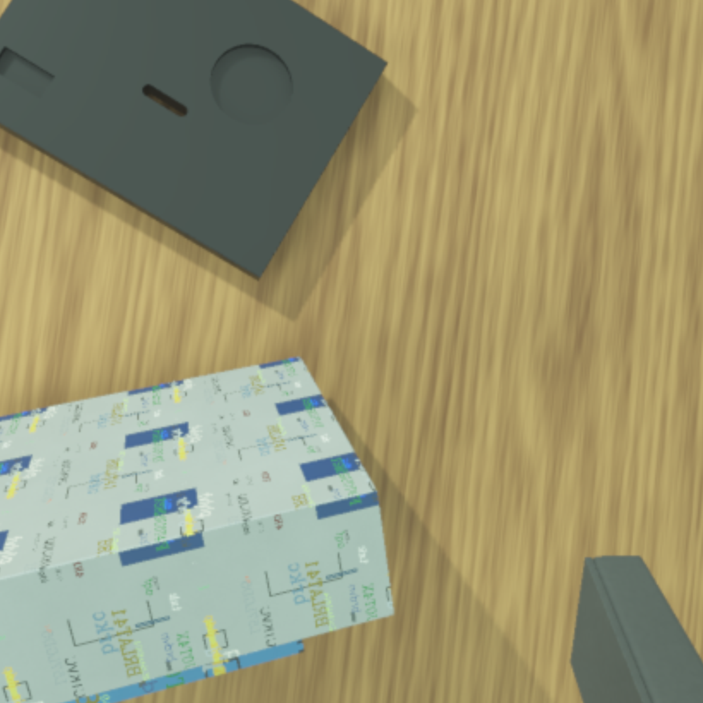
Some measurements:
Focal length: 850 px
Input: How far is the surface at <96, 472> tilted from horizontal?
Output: about 72°
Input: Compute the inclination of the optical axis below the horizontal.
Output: about 80°
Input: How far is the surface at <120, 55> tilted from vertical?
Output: about 90°
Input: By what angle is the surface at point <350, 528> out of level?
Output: about 18°
